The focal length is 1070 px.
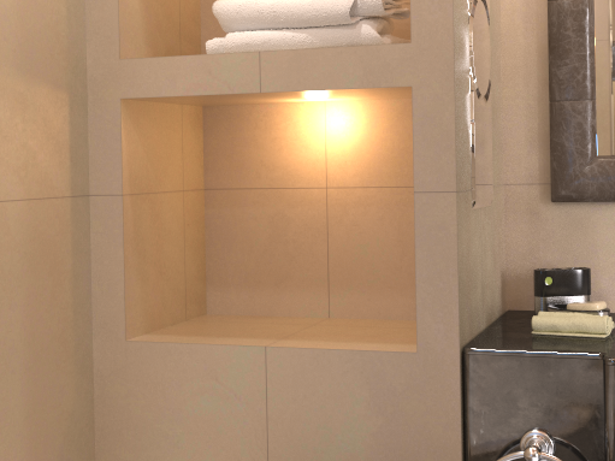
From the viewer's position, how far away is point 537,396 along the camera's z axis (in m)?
1.90

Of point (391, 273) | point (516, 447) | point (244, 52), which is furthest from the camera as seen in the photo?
point (391, 273)

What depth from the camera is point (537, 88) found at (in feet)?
7.69

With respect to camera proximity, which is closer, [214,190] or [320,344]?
[320,344]

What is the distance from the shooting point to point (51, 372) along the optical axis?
2067 mm

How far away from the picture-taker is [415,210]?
6.40 ft

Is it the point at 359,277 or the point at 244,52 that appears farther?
the point at 359,277

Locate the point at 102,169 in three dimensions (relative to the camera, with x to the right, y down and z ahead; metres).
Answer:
(-0.41, -0.13, 2.17)

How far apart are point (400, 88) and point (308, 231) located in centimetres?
55

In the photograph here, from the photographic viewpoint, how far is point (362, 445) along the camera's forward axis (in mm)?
2017

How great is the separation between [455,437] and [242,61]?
809mm

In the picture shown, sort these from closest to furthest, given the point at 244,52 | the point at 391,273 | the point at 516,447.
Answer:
the point at 516,447 < the point at 244,52 < the point at 391,273

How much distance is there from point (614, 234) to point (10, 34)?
1315 mm

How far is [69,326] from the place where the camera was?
2.12 m

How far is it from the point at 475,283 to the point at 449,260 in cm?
17

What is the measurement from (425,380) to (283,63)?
65cm

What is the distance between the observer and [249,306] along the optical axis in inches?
98.0

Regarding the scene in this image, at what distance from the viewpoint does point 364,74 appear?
197cm

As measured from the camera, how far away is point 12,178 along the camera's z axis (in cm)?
194

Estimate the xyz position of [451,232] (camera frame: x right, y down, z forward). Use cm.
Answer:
(26, 0, 193)

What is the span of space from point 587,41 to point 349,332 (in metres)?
0.81

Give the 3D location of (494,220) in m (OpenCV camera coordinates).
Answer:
(0.40, -0.02, 2.27)

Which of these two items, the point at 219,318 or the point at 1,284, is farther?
the point at 219,318
